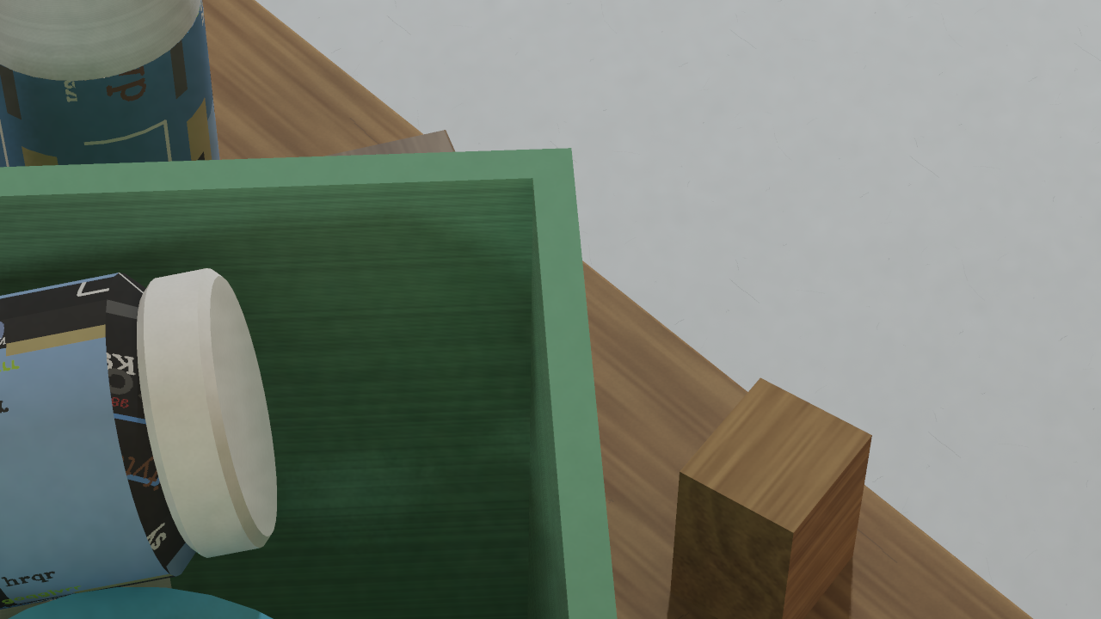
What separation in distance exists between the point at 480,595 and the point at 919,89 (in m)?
1.44

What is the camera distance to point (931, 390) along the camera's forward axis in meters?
1.87

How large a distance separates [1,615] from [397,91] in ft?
4.84

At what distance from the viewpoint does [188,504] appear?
523 mm

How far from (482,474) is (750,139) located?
140.2cm

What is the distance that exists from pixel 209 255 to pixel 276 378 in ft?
0.14

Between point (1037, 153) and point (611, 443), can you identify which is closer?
point (611, 443)

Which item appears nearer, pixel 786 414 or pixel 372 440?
pixel 372 440

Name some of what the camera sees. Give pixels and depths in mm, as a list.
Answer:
- block (768, 508): 670 mm

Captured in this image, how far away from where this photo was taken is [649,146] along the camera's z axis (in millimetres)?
2030

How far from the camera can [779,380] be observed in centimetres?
187.1

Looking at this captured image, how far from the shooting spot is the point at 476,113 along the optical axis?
6.734ft

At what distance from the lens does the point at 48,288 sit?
1.781ft

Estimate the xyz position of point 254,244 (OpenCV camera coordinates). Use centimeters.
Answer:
(-6.6, -1.4, 59.1)

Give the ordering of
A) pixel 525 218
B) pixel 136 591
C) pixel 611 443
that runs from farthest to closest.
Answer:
1. pixel 611 443
2. pixel 525 218
3. pixel 136 591

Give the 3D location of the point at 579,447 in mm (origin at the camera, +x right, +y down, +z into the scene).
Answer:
(6, 28, 529)

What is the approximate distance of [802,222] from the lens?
197.7cm

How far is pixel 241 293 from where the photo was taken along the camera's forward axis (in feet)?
1.98
